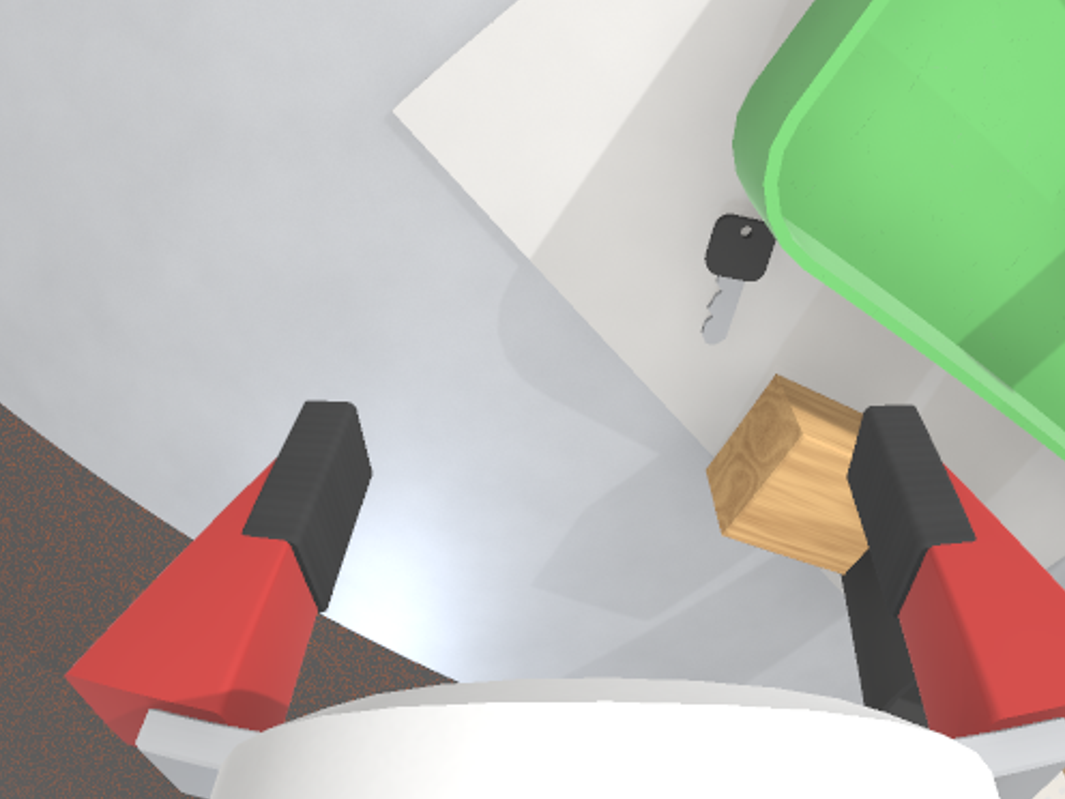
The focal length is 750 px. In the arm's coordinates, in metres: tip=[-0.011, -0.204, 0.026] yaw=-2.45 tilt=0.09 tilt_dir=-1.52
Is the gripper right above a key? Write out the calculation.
Key: at (733, 267)
Where the gripper would land: (590, 215)
Error right in the image: about 0.044 m
Error up in the image: about -0.016 m
Image right, in the arm's axes = (cos(yaw), sin(yaw)) = (cos(-2.45), sin(-2.45)) = (-0.770, -0.638)
Image up, in the arm's axes = (-sin(yaw), cos(yaw)) = (0.638, -0.770)
Move = error right * image right + error up * image up = 0.044 * (-0.770, -0.638) + (-0.016) * (0.638, -0.770) = (-0.044, -0.016) m
Goal = tip + move = (-0.011, -0.204) + (-0.044, -0.016) = (-0.055, -0.220) m
Distance to move = sqrt((-0.044)^2 + (-0.016)^2) = 0.047 m
Lined up (within 0.02 m)? 0.047 >= 0.02, so no
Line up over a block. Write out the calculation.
Block: at (791, 477)
Where the gripper would land: (590, 215)
Error right in the image: about 0.062 m
Error up in the image: about -0.073 m
Image right, in the arm's axes = (cos(yaw), sin(yaw)) = (cos(-2.45), sin(-2.45)) = (-0.770, -0.638)
Image up, in the arm's axes = (-sin(yaw), cos(yaw)) = (0.638, -0.770)
Move = error right * image right + error up * image up = 0.062 * (-0.770, -0.638) + (-0.073) * (0.638, -0.770) = (-0.094, 0.017) m
Goal = tip + move = (-0.011, -0.204) + (-0.094, 0.017) = (-0.105, -0.187) m
Distance to move = sqrt((-0.094)^2 + 0.017^2) = 0.096 m
Lined up before the move (within 0.02 m)? 0.096 >= 0.02, so no
